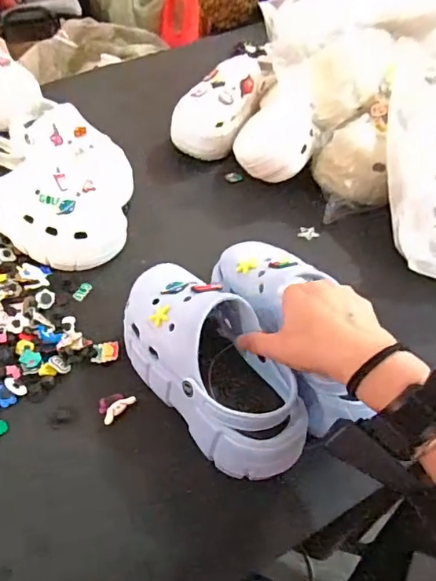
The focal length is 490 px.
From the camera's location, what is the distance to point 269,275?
544mm

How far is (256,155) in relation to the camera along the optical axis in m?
0.82

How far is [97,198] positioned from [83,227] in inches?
1.72

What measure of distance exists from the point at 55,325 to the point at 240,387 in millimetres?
250

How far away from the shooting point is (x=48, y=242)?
25.20 inches

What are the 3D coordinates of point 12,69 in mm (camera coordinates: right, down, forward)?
(-369, -372, 894)

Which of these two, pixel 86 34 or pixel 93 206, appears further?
pixel 86 34

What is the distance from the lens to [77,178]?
662 millimetres

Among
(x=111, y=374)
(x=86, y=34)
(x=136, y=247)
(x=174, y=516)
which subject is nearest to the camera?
(x=174, y=516)

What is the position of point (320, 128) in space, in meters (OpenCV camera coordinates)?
(0.133, -0.218, 0.810)

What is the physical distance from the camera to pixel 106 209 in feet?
2.17

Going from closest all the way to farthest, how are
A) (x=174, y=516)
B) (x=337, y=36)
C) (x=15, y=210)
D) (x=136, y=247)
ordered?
(x=174, y=516) < (x=15, y=210) < (x=136, y=247) < (x=337, y=36)

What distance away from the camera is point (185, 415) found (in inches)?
18.63

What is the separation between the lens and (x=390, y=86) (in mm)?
816

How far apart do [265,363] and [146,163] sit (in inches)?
18.19

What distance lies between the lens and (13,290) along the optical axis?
24.48 inches

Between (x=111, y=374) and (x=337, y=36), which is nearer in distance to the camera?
(x=111, y=374)

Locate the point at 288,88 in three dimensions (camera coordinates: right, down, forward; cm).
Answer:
(8.7, -27.8, 82.2)

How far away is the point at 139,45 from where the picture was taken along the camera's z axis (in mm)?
1387

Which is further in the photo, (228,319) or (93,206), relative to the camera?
(93,206)

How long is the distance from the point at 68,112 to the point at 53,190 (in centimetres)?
17.8

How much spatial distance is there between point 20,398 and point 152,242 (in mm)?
308

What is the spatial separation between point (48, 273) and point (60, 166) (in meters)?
0.14
